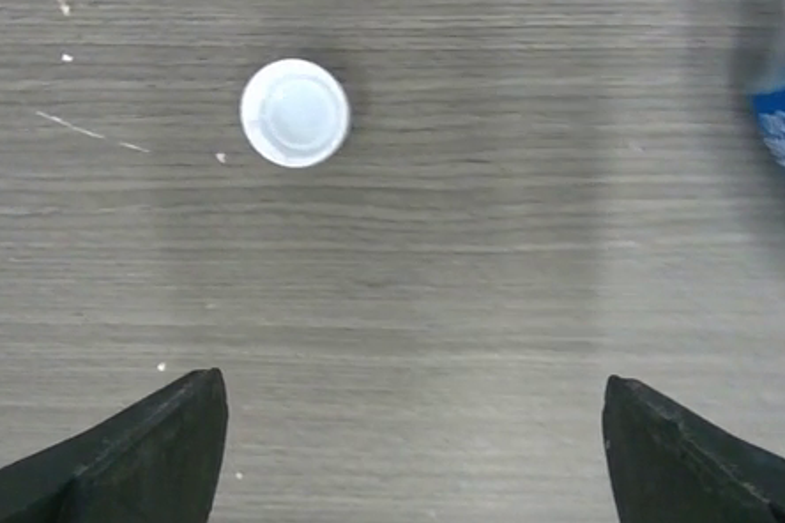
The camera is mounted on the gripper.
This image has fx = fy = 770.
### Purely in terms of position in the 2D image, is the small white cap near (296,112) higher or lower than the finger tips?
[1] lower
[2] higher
2

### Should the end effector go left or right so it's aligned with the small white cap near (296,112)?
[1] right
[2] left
2

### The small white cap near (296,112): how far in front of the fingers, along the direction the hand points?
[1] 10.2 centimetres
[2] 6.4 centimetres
1

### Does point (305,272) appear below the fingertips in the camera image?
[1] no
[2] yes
1

